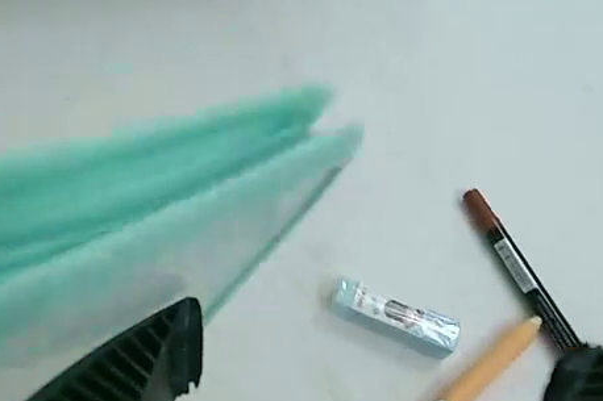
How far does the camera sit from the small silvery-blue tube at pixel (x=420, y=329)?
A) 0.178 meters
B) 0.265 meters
B
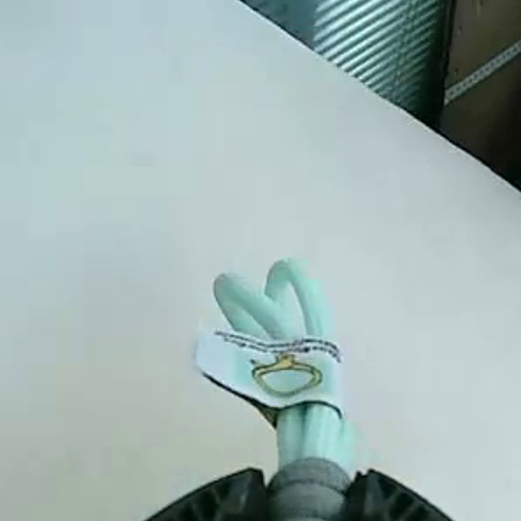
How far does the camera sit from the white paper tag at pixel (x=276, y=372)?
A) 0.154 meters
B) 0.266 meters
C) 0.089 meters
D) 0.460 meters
A
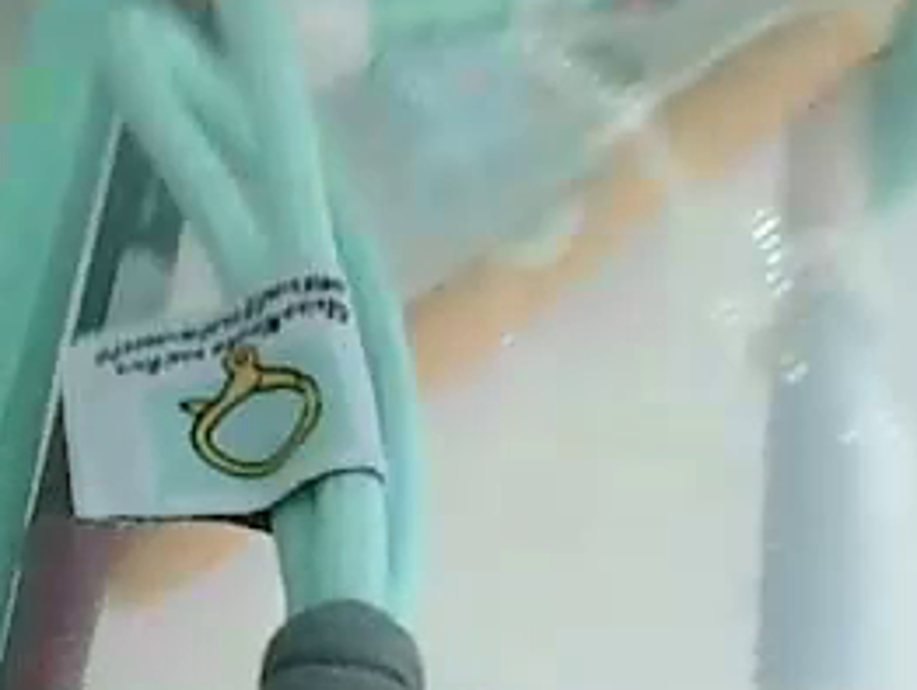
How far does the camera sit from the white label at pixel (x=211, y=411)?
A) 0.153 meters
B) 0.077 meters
A
